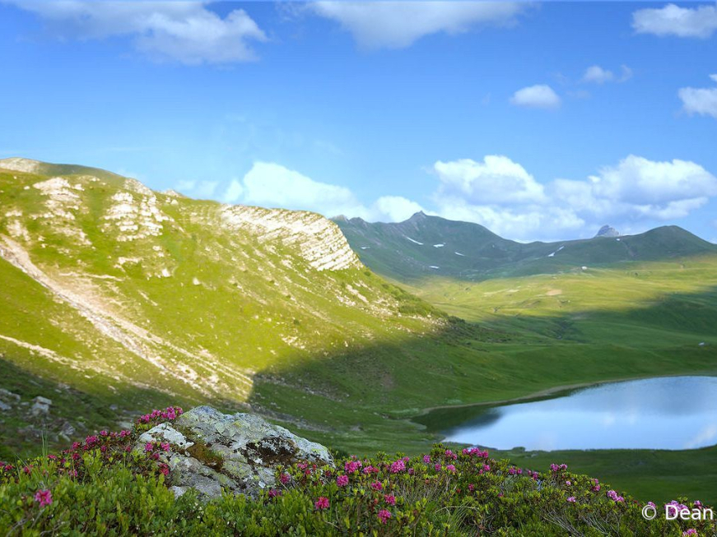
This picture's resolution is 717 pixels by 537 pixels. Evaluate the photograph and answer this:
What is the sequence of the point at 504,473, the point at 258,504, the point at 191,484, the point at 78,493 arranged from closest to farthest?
1. the point at 78,493
2. the point at 258,504
3. the point at 191,484
4. the point at 504,473

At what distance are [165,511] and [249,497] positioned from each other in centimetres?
260

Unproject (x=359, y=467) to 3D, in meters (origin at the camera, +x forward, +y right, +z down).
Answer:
(12.42, 0.04, 5.11)

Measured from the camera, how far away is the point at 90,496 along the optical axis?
31.3ft

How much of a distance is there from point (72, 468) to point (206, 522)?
3.54 meters

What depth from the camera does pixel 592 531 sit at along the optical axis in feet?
39.1

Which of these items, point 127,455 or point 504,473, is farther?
point 504,473

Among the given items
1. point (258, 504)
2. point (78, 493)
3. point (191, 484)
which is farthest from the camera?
point (191, 484)

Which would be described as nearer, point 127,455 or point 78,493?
point 78,493

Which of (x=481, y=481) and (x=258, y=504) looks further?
(x=481, y=481)

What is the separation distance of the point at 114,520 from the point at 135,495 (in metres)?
0.68

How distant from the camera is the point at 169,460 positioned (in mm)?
13110

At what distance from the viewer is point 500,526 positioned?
43.3 ft

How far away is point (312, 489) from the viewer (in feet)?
37.7

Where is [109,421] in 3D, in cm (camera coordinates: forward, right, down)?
(5637, -2810, 1738)

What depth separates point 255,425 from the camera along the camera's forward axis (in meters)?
17.5

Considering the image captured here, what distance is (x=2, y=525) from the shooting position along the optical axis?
7890 mm

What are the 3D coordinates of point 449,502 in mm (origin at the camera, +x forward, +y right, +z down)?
(12796, 2456, 6253)

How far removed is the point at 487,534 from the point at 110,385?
256ft

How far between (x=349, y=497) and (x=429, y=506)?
2.25 meters

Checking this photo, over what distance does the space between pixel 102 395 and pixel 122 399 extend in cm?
271

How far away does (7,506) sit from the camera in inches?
333

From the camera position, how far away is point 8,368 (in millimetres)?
65020
